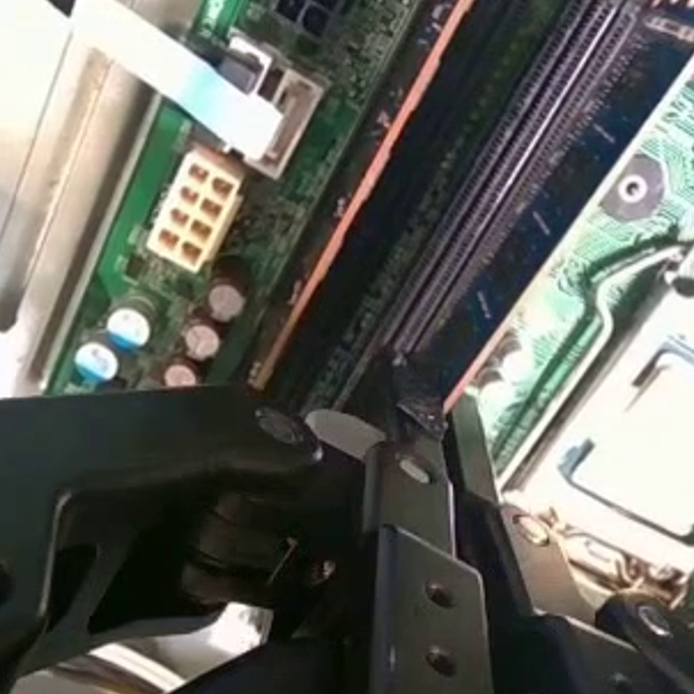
Side to side, the width of the white connector at pixel 203,203 is about 1.2 centimeters.
The estimate for the length of the white connector at pixel 203,203 is 2.1 centimeters.
The distance from the camera to the white connector at pixel 203,203 is 15.7 centimeters.
